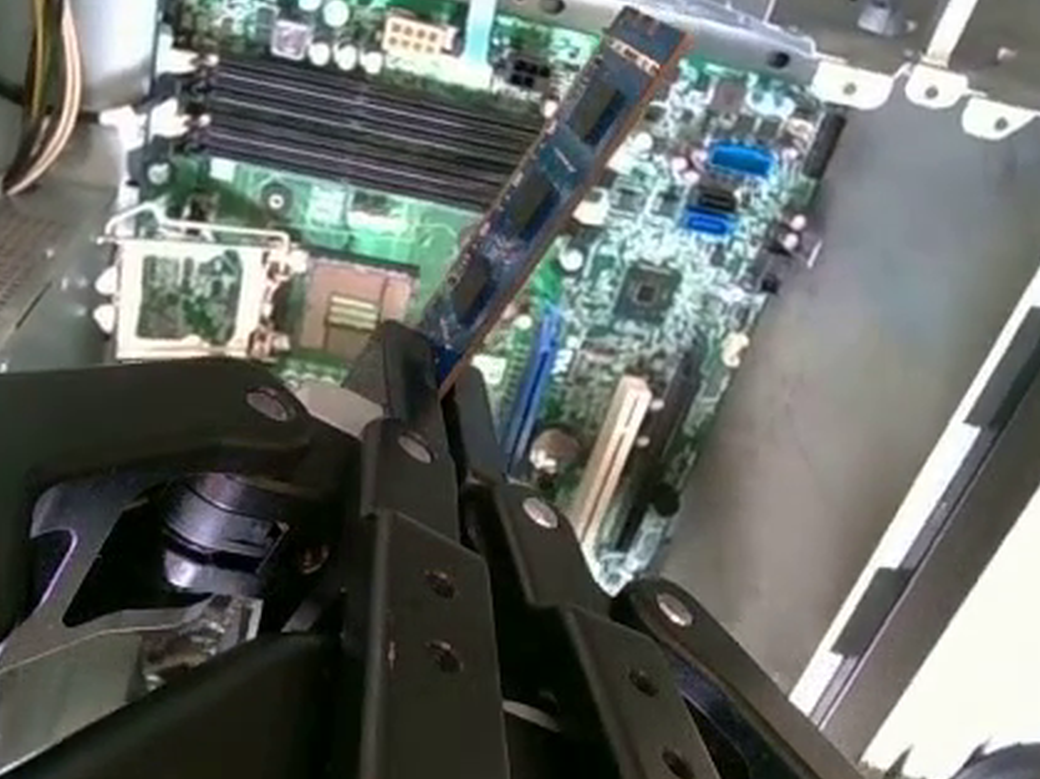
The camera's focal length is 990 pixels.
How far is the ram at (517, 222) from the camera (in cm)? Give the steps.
Physical size ≈ 5.6 cm
Endpoints: (433, 339), (661, 22)
Apparent size = √((661 - 433)² + (339 - 22)²) = 390 px
Distance = focal length × physical size / apparent size = 990 × 5.6 / 390 = 14.2 cm
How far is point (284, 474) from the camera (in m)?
0.11
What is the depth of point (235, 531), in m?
0.11
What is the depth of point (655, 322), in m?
0.39
